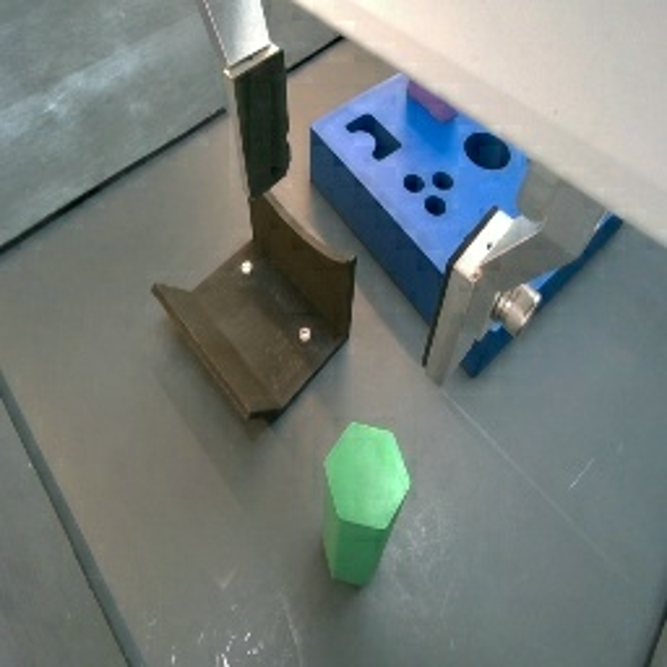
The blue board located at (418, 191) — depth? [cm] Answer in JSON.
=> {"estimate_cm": 36.8}
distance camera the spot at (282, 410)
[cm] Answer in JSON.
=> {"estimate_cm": 31.3}
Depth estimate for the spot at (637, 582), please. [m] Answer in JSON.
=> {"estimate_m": 0.265}
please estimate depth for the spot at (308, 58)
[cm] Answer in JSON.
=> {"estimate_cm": 53.4}
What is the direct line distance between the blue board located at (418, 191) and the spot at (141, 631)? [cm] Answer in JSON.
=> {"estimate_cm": 32.9}
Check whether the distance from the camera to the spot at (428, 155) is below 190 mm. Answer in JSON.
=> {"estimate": false}
